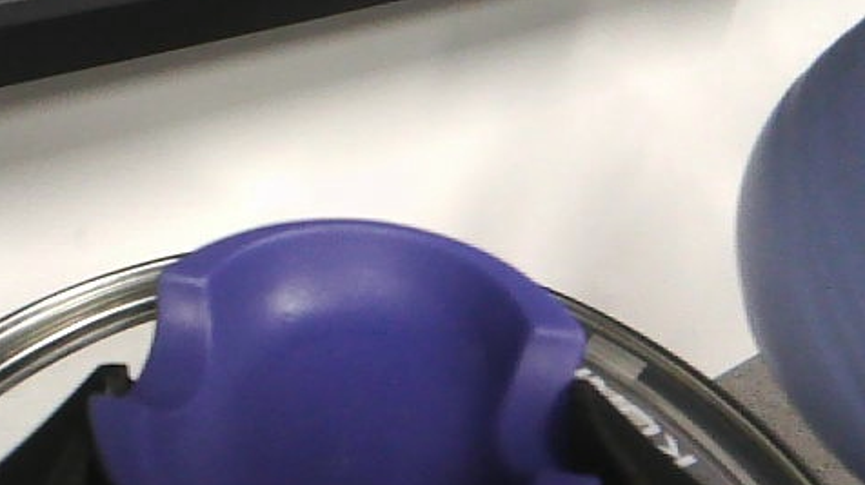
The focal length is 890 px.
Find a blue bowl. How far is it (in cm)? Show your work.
Location: (333, 438)
Endpoints: (96, 441), (563, 396)
Span in pixels = sqrt((563 - 96)^2 + (441 - 396)^2) = 469 px
Actual span ≈ 5.4 cm
Depth = focal length * actual span / span in pixels = 890 * 5.4 / 469 = 10.2 cm
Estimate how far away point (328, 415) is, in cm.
11.3
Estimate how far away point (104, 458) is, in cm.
9.4
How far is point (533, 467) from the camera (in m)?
0.103
